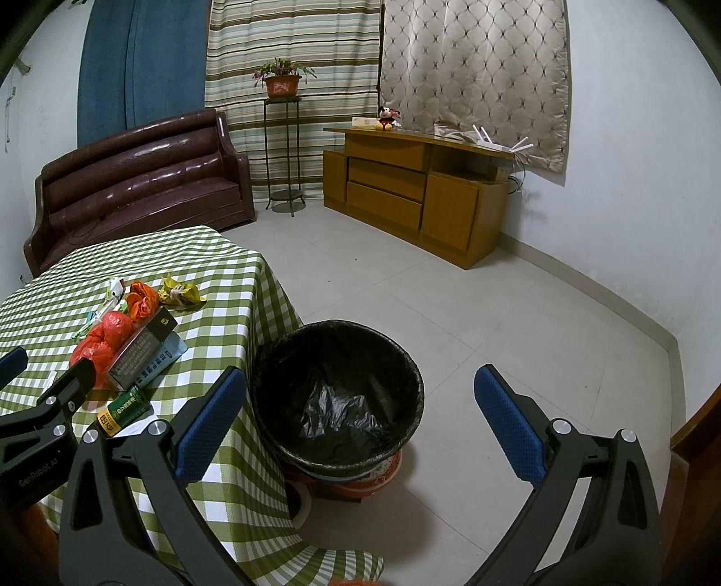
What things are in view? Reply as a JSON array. ["sofa", "curtains", "potted plant", "plant stand", "wooden cabinet", "checkered tablecloth", "plastic bags", "boxes", "lined bin", "gripper"]
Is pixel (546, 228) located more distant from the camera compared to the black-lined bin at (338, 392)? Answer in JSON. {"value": true}
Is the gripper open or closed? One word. Open
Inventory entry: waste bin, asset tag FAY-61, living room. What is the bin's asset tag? The bin's asset tag is FAY-61.
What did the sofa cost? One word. Unknown
